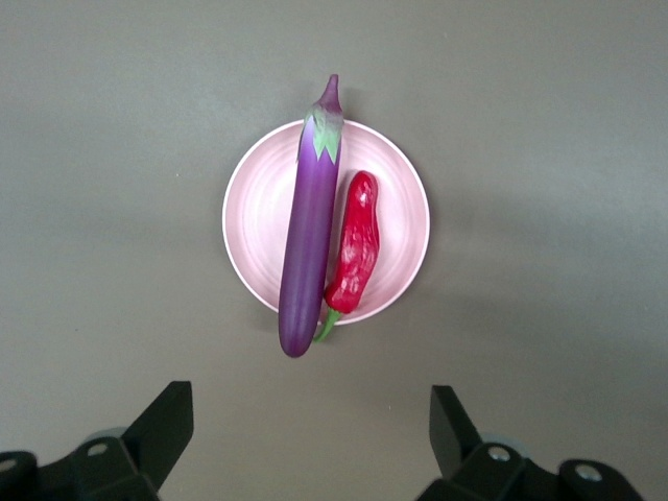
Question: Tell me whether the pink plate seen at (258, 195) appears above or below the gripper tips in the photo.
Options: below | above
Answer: above

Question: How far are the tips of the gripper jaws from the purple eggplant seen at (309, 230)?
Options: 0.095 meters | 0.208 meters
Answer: 0.208 meters

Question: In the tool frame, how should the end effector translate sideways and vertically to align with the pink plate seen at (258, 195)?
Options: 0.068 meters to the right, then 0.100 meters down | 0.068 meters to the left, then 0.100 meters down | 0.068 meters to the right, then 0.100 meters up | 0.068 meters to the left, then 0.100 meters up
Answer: 0.068 meters to the left, then 0.100 meters up

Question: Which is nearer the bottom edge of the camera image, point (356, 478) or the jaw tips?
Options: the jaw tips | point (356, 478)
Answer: point (356, 478)

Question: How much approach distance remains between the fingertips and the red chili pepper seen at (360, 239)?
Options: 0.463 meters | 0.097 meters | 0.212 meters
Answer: 0.212 meters

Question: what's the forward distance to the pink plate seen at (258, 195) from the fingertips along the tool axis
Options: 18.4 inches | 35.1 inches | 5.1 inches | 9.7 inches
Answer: 9.7 inches

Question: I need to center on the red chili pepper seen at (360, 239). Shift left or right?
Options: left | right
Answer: right

